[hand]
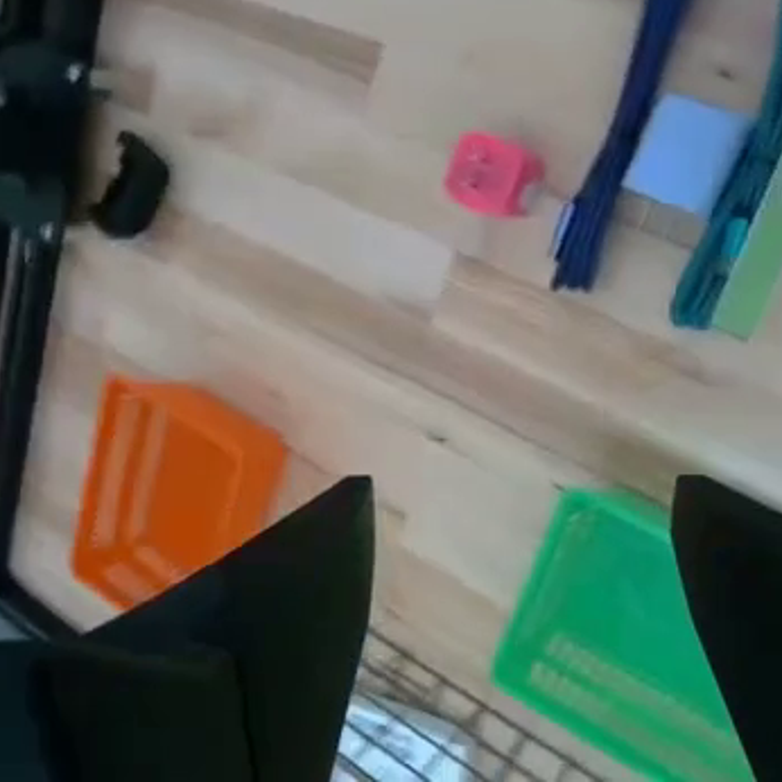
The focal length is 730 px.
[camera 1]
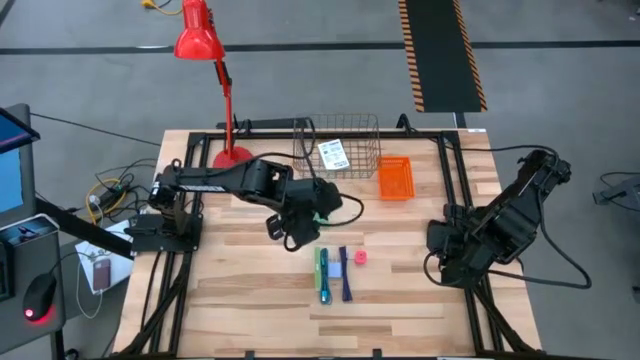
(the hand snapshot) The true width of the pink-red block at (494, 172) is 0.05m.
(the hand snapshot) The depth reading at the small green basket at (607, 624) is 0.39m.
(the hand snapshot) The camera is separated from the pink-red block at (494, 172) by 0.34m.
